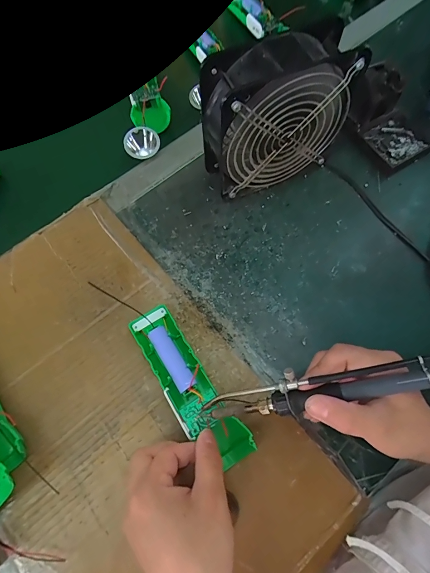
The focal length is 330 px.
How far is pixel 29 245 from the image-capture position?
1.166 ft

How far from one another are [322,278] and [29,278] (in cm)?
31.8

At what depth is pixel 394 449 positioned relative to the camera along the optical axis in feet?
0.783

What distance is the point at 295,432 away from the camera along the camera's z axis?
30.3 cm

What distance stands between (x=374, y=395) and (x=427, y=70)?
1.320 feet

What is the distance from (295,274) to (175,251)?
138mm

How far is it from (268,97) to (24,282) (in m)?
0.299

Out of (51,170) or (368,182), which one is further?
(51,170)

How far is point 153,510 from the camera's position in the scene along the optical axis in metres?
0.211

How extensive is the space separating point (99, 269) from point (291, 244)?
0.216 meters

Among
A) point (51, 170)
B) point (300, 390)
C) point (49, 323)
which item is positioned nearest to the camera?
point (300, 390)

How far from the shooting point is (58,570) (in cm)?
26.3

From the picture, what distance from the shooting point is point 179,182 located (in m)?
0.392

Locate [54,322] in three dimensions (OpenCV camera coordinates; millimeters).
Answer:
(-165, 38, 336)

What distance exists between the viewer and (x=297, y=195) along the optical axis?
386 mm

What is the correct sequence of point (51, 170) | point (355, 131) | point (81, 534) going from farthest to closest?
point (51, 170), point (355, 131), point (81, 534)

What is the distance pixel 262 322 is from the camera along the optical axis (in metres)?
0.346

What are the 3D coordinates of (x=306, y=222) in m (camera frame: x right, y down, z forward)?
(0.106, -0.074, 0.378)

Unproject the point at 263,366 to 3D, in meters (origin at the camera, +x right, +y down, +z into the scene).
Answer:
(0.050, 0.081, 0.331)

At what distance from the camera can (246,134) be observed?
0.297 m

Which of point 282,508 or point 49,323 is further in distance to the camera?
point 49,323

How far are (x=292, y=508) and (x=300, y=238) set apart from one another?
267mm
